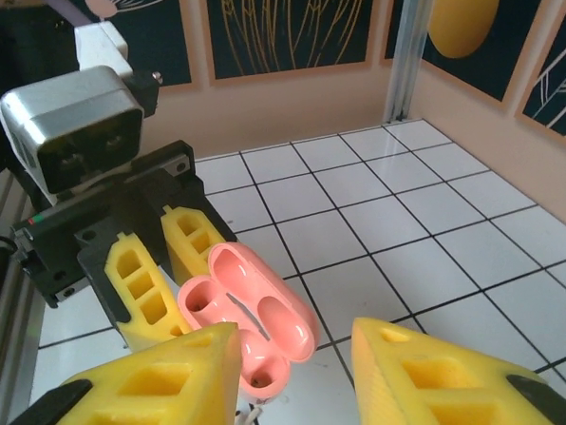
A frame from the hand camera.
In the pointing direction, the distance still to close between the jaws and the coral-pink charging case at [239, 275] is 6cm.
To line the gripper up with the coral-pink charging case at [239, 275], it needs to move 2cm to the left.
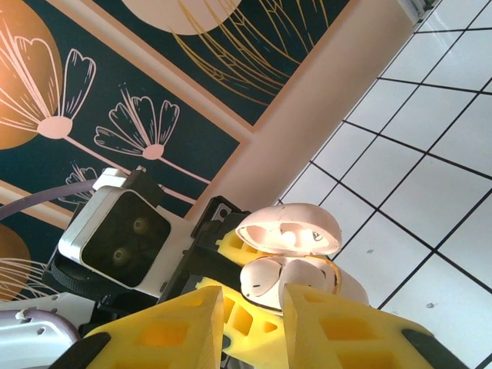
In the pointing direction, the distance still to close between the jaws and the cream earbud at [260, 274] is 3cm.
To line the gripper up with the cream-beige charging case at [297, 232], it needs to move 2cm to the right.
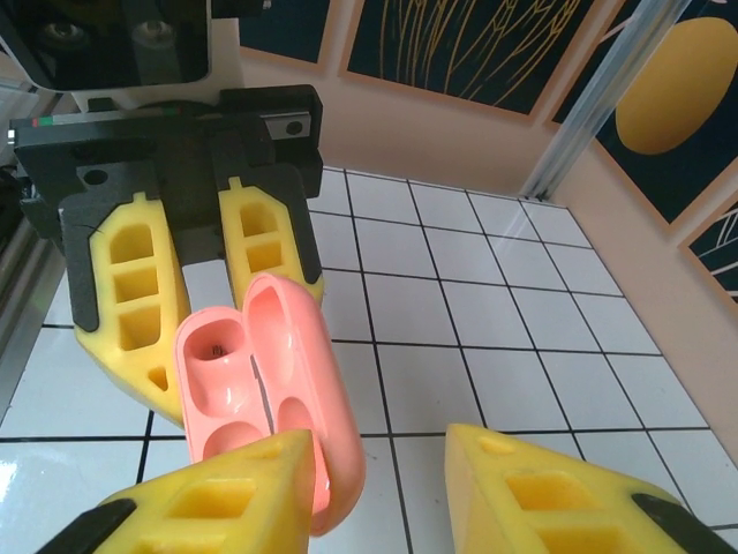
In the pointing direction, the distance still to close between the jaws and the coral-pink charging case at [239, 401] is 2cm.
To line the gripper up with the coral-pink charging case at [239, 401], it needs to move 3cm to the left.
